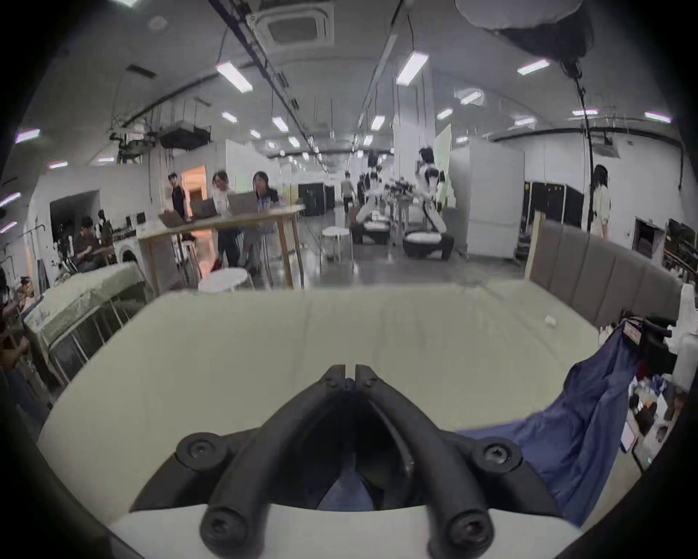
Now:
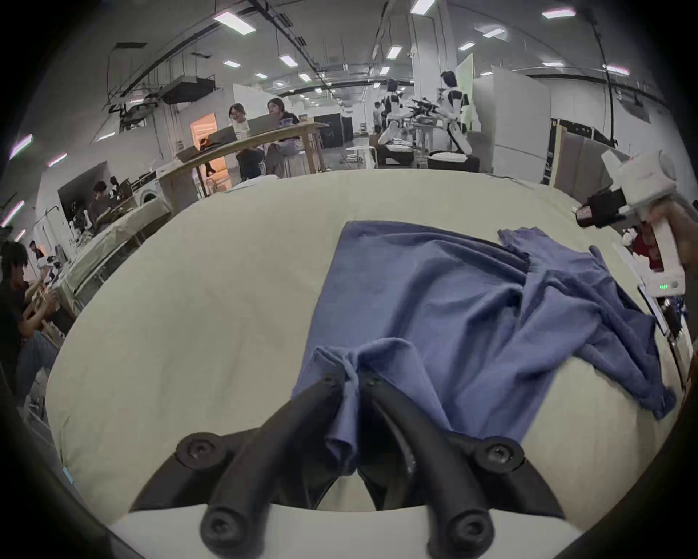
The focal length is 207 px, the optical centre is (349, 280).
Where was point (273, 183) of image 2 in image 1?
[238, 295]
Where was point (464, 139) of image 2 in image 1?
[439, 217]
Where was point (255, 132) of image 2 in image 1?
[234, 209]
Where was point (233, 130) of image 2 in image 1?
[214, 202]
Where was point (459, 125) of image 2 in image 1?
[435, 203]
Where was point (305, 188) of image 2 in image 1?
[265, 319]
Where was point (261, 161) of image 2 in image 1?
[239, 235]
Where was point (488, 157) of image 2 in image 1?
[462, 233]
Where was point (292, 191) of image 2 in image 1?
[253, 322]
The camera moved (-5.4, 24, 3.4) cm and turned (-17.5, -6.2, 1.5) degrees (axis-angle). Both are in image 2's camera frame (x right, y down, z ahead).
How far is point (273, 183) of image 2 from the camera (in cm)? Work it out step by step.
Match in image 1: (238, 295)
Lens distortion: too large to triangulate
Depth by eye ≈ 78.6 cm
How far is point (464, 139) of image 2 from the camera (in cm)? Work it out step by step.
Match in image 1: (439, 217)
Lens distortion: too large to triangulate
Depth by eye ≈ 206.4 cm
